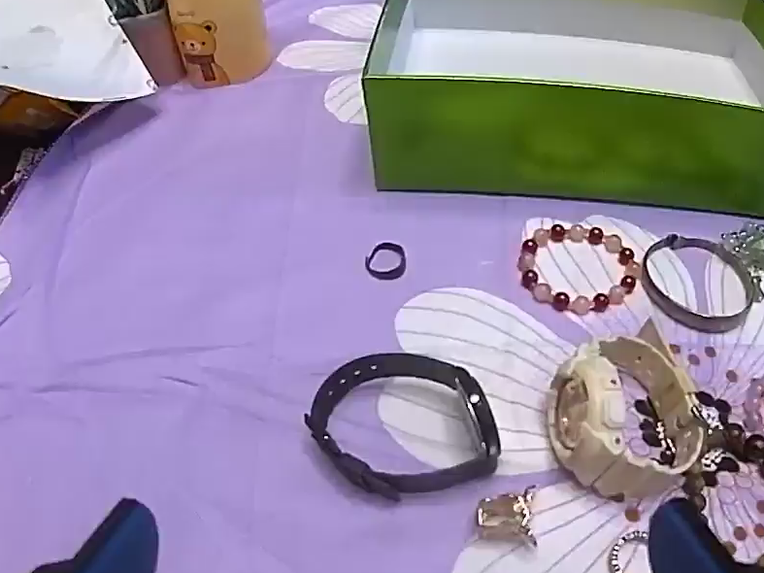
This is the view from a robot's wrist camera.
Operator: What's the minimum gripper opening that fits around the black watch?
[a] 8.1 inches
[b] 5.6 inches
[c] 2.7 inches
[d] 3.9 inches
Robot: [c]
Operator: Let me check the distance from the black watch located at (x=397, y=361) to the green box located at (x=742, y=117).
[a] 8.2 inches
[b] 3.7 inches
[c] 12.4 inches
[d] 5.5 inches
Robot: [a]
